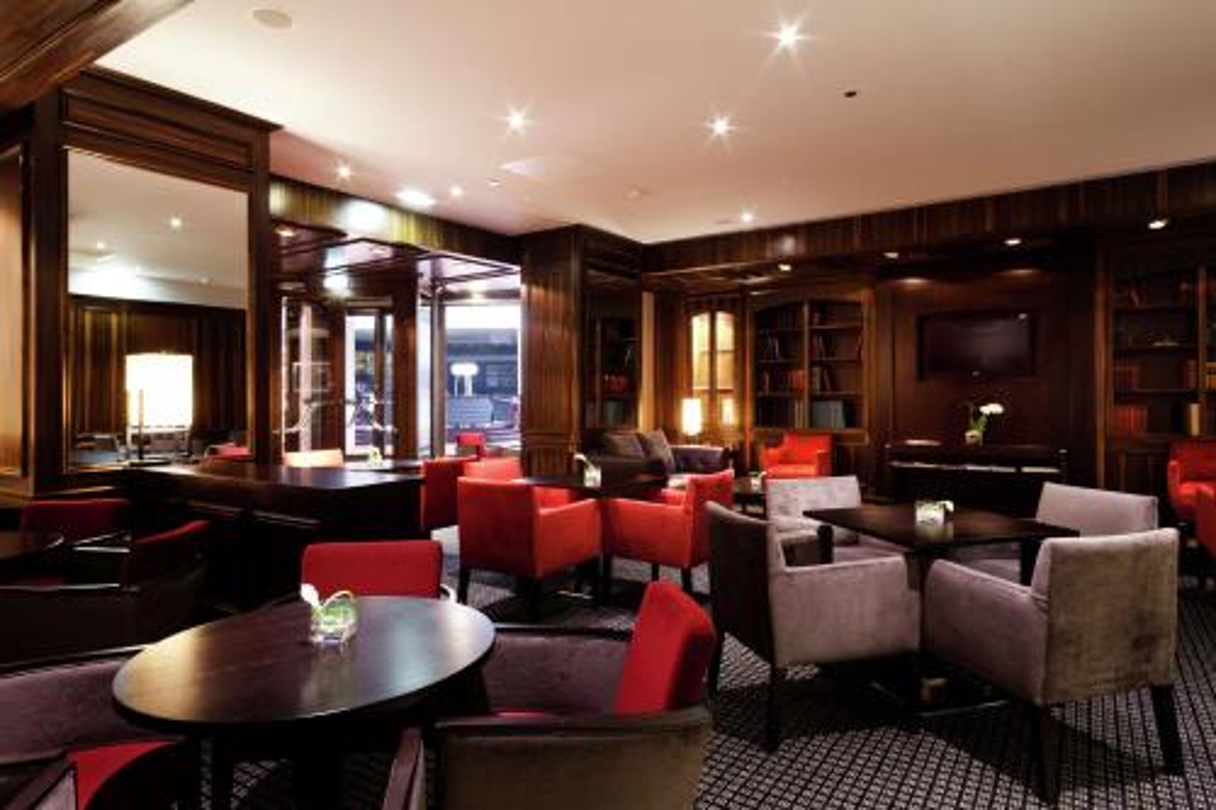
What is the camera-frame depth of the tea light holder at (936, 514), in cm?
335.1
